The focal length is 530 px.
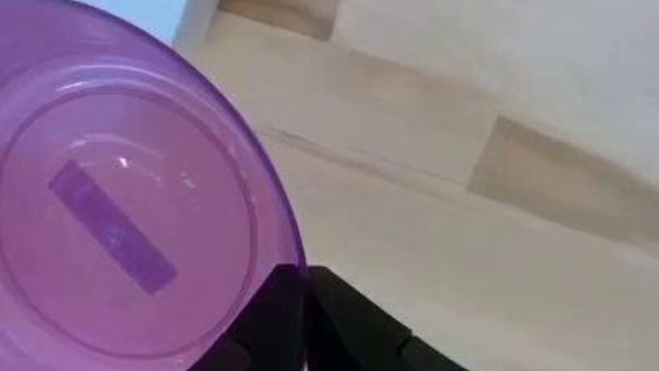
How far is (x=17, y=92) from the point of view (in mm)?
119

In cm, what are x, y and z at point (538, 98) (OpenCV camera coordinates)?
(7.5, -3.1, 20.5)

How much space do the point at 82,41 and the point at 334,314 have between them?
0.273 feet

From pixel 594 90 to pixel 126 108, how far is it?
16.1cm

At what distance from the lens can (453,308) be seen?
9.02 inches

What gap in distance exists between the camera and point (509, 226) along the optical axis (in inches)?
8.53

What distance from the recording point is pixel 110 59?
0.391 feet

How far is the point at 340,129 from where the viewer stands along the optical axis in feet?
0.728

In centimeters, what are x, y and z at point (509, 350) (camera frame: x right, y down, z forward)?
(7.4, 6.9, 22.8)

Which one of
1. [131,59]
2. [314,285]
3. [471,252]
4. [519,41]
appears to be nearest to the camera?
[314,285]

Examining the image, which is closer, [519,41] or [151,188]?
[151,188]

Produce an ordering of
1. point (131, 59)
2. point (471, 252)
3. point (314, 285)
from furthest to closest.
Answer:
point (471, 252) → point (131, 59) → point (314, 285)

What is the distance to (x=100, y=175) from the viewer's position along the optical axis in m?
0.132

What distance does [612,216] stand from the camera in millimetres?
209

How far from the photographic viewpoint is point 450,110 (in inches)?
8.33

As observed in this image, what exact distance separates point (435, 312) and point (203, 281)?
0.128 metres

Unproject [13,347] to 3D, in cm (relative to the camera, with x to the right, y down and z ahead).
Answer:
(-8.6, 4.4, 13.2)

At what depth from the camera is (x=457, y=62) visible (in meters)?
0.207

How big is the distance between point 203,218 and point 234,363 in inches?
2.85

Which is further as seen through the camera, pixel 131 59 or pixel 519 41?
pixel 519 41

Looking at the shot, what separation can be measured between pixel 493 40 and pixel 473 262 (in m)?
0.086

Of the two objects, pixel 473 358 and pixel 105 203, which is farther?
pixel 473 358

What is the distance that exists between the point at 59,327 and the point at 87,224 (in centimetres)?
3.0
